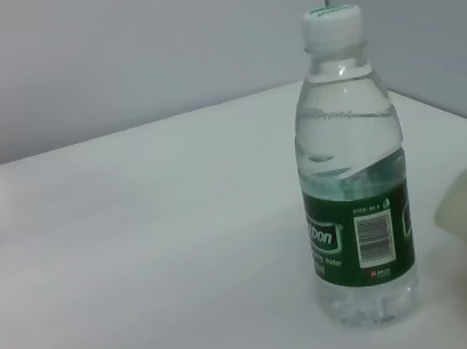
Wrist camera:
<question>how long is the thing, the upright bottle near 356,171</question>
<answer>Roughly 18.0 centimeters at its longest.</answer>
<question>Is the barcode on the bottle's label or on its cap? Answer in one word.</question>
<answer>label</answer>
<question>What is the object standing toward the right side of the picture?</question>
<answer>a clear plastic water bottle</answer>
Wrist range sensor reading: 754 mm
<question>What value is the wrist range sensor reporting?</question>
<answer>754 mm</answer>
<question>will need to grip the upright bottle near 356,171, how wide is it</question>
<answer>It's about 5.9 centimeters across.</answer>
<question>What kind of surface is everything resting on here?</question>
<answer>a plain white surface</answer>
